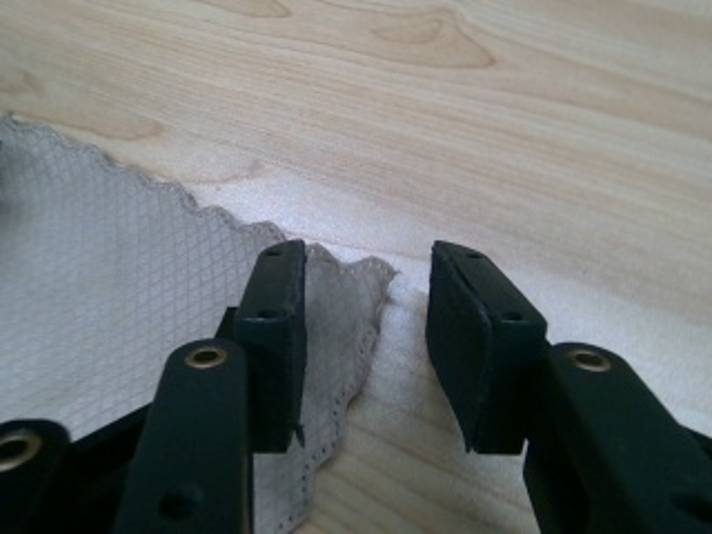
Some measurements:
closer to camera: the spot at (279, 432) or the cloth at pixel (78, 301)? The spot at (279, 432)
The spot at (397, 239) is how far from the camera in m? No need to be exact. 0.12 meters
the spot at (541, 154) or the spot at (67, 47) nearer to camera The spot at (541, 154)
Quick one: depth of the spot at (461, 390) in m? No need to be exact. 0.08 meters
distance from camera to the spot at (52, 310) in m? No need to be exact. 0.11 meters
